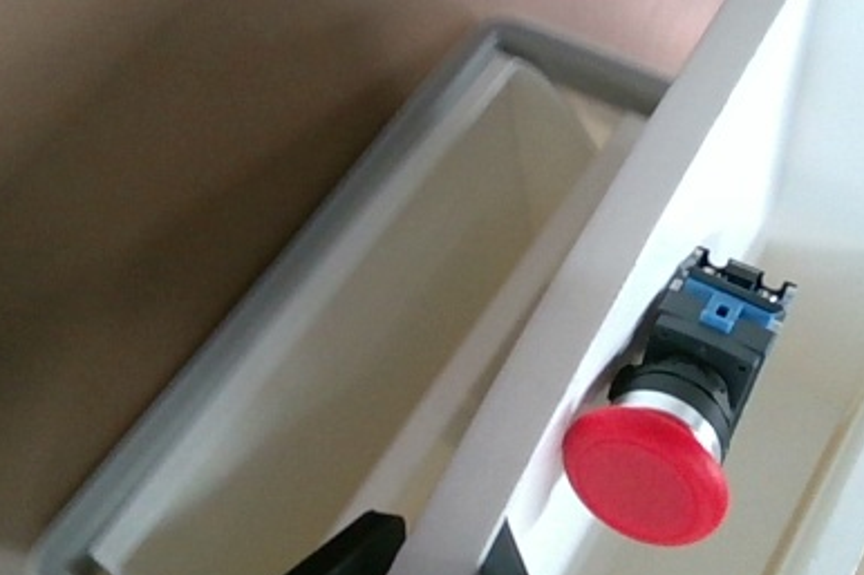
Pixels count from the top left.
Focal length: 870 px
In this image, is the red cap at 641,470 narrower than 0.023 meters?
no

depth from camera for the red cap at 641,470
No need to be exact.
approx. 18 centimeters

